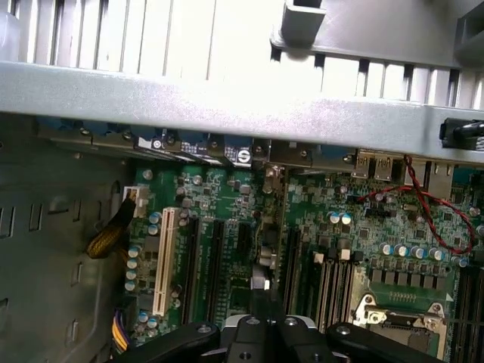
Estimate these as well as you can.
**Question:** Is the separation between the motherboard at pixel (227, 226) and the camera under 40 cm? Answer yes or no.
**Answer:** yes

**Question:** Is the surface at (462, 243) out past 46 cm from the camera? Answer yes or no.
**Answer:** no

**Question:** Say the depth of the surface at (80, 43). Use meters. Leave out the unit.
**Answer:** 0.268

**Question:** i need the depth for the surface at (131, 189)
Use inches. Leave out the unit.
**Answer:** 8.9

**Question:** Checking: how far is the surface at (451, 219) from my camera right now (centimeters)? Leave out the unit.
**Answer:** 24.2

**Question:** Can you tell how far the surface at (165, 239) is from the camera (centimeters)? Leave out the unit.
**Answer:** 23.5

